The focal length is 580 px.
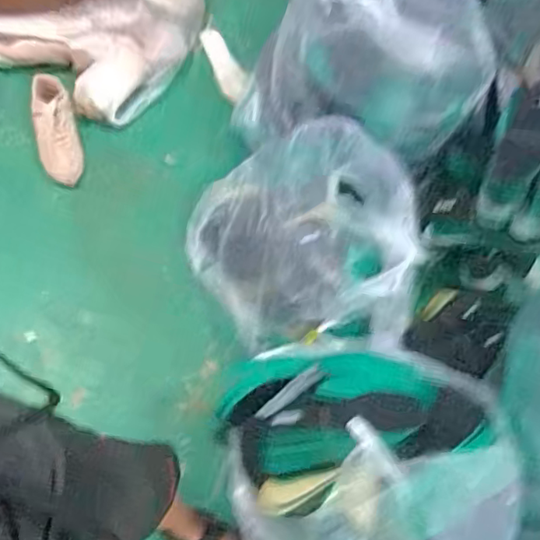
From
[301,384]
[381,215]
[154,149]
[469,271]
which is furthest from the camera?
[154,149]

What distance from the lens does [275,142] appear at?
4.320ft

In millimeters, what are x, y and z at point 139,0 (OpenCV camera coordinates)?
(-319, -604, 1509)

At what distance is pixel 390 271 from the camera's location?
120.1cm

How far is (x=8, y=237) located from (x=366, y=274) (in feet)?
2.855

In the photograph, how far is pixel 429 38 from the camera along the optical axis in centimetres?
124.9

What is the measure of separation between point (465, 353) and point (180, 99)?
93.0 centimetres

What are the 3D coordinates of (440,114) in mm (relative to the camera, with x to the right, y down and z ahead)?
(322, -282, 1283)

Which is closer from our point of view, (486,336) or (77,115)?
(486,336)

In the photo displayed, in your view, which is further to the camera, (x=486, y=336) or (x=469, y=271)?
(x=469, y=271)

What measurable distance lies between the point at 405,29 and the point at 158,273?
0.705m

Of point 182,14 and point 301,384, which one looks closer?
point 301,384

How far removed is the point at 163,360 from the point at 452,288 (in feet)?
2.221

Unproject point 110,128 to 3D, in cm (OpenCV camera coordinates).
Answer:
(-40.5, -33.1, 151.6)

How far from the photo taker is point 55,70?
154.3 cm

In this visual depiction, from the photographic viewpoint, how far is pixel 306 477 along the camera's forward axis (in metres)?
0.870

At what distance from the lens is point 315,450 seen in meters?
0.882

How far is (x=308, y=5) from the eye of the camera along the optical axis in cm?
138.2

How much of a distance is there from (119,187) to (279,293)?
1.743 ft

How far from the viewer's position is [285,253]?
1249 millimetres

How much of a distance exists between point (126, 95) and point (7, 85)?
0.298 m

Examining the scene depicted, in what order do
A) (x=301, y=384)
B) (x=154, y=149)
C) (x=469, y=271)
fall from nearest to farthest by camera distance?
(x=301, y=384), (x=469, y=271), (x=154, y=149)

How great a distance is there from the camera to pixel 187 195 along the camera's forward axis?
4.948 ft
